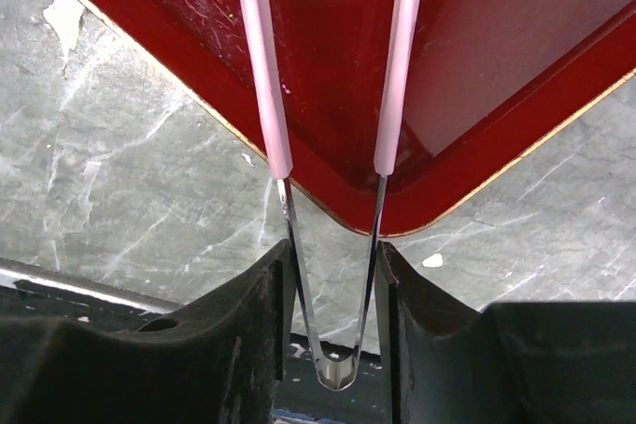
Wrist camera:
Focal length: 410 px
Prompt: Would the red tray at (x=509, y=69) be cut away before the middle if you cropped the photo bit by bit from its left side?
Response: no

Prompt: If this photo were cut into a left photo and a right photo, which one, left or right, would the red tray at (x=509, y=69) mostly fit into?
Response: right

